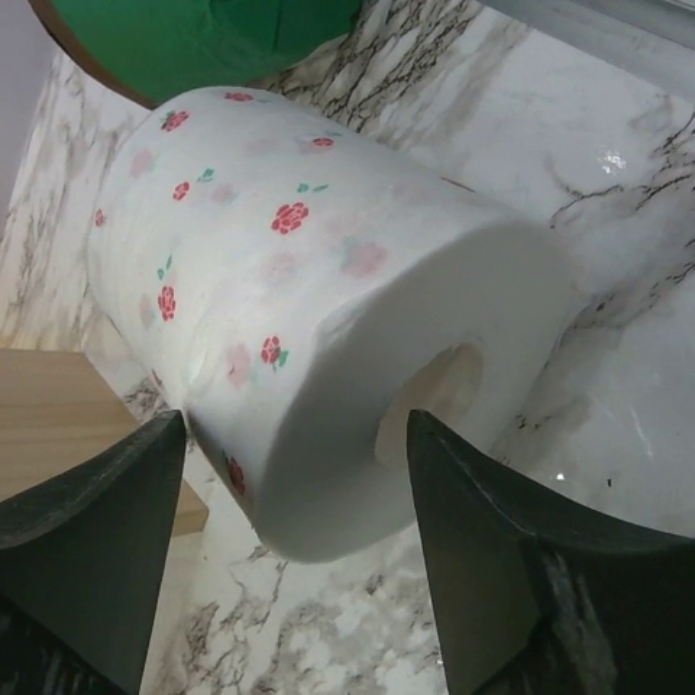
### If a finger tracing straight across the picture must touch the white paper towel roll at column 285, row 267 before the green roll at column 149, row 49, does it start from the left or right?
Right.

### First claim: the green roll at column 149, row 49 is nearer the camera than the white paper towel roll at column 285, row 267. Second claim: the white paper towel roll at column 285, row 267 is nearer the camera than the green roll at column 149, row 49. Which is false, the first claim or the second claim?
The first claim.

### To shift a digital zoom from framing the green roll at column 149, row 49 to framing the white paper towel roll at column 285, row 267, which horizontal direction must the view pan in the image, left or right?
Right.

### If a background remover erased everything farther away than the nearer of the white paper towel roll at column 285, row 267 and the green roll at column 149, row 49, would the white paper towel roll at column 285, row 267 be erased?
No.

